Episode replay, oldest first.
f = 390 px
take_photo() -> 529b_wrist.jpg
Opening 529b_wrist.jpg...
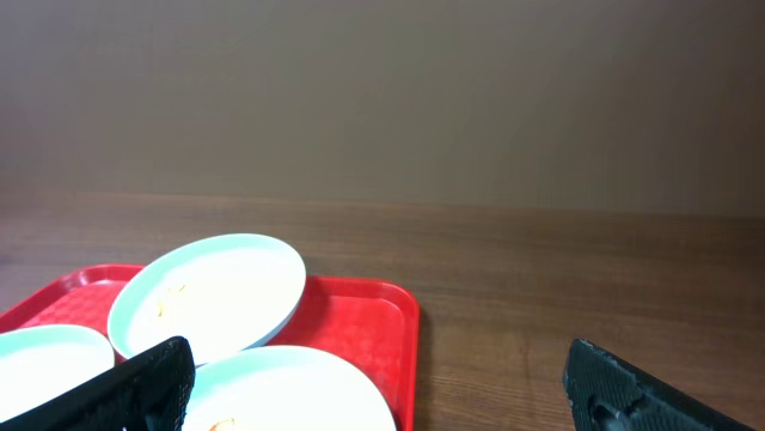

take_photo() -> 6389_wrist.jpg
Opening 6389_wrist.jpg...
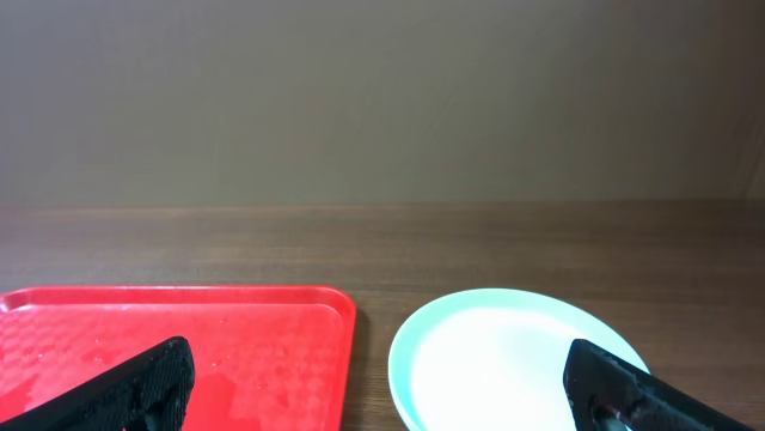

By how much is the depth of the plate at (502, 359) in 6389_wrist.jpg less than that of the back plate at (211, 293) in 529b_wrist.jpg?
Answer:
7.7cm
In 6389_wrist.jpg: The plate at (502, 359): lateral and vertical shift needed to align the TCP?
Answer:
10.3cm right and 17.5cm down
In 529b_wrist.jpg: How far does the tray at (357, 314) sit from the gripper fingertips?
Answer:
29.3cm
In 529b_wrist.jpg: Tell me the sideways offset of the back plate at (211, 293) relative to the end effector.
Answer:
17.6cm left
